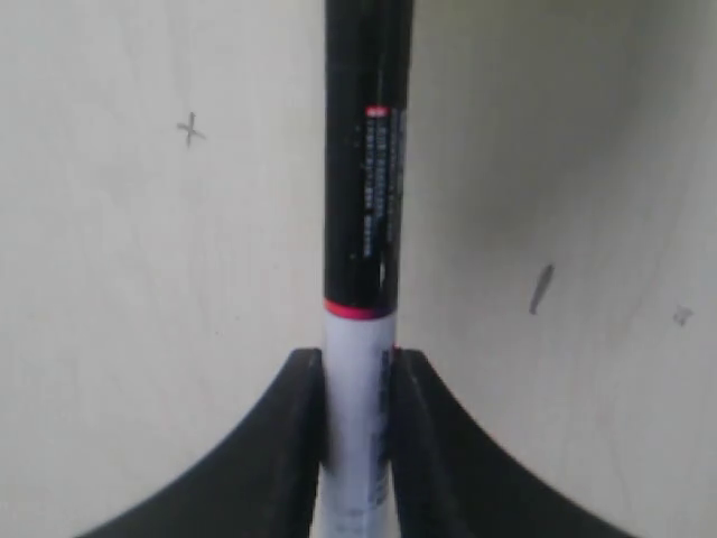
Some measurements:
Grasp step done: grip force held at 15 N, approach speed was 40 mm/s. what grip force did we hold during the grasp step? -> The grip force was held at 15 N.
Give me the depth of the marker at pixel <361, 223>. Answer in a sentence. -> Along the camera's viewing axis, the marker at pixel <361, 223> is 8.9 cm out.
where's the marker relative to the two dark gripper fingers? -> between them
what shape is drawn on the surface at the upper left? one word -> cross
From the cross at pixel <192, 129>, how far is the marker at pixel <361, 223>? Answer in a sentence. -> The segment joining the cross at pixel <192, 129> and the marker at pixel <361, 223> has a length of 8.7 cm.
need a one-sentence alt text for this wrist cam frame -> A gripper with dark fingers holds a black and white pen with red bands above a pale surface with a few small drawn marks.
